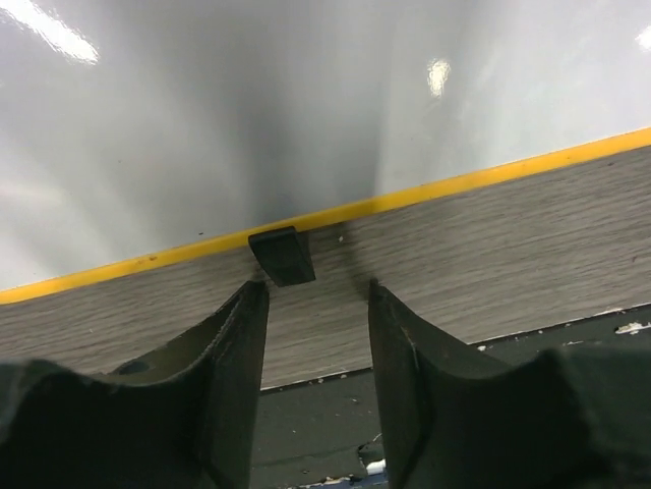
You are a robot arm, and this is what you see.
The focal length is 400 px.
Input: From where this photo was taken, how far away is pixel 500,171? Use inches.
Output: Somewhere near 4.2 inches.
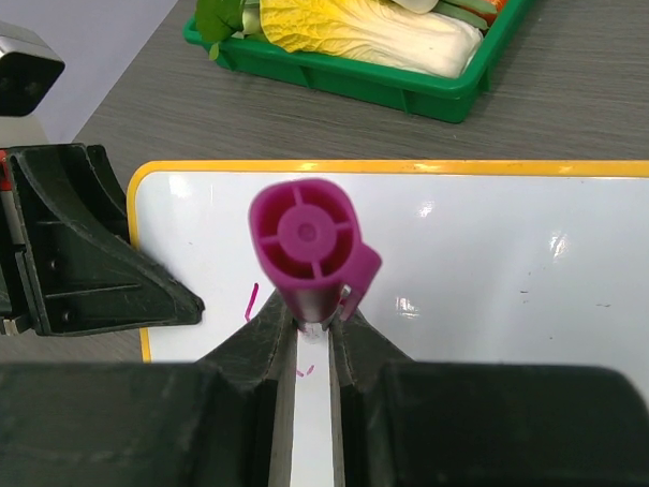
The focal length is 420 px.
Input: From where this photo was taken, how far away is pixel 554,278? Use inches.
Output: Somewhere near 6.1 inches.
